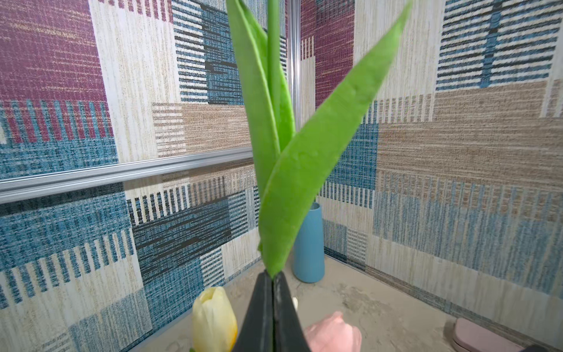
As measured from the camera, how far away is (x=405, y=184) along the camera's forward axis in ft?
1.816

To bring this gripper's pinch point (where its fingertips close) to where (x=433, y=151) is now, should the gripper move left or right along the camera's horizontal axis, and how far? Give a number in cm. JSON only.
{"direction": "right", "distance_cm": 41.2}

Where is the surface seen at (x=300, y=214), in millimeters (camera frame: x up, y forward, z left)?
(-16, 78, -12)

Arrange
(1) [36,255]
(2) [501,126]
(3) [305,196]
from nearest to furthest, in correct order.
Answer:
1. (3) [305,196]
2. (1) [36,255]
3. (2) [501,126]

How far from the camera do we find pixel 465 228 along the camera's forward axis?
0.480 m

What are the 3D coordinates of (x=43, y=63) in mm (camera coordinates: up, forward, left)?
(160, 316, 366)

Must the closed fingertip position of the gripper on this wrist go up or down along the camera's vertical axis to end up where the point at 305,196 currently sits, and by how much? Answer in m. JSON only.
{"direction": "up", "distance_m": 0.041}

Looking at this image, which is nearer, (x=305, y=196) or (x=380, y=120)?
(x=305, y=196)

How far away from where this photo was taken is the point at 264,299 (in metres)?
0.073

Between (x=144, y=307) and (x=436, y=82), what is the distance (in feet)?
2.833

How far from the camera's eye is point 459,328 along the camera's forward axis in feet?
1.388

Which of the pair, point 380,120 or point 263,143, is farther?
point 380,120

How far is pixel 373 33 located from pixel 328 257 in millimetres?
671

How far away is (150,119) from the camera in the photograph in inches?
17.18

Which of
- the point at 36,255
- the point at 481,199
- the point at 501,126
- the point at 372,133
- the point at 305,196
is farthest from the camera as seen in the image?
the point at 372,133

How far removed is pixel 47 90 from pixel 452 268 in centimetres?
93.9

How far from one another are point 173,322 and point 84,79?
55.2 cm

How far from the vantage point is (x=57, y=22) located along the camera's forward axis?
1.047 ft

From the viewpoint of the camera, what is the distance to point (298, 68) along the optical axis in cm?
72.1

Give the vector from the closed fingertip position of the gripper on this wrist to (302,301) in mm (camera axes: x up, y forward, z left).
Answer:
(-286, 445, -88)

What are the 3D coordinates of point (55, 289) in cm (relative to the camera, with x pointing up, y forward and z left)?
(-21.0, 36.8, 40.2)

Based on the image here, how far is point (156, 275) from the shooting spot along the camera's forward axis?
0.493 metres

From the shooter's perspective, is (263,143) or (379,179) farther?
(379,179)

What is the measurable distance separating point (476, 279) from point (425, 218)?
0.163 metres

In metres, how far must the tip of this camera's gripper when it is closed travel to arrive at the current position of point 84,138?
0.452

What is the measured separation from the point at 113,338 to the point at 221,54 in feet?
2.243

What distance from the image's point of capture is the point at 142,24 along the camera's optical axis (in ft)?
1.307
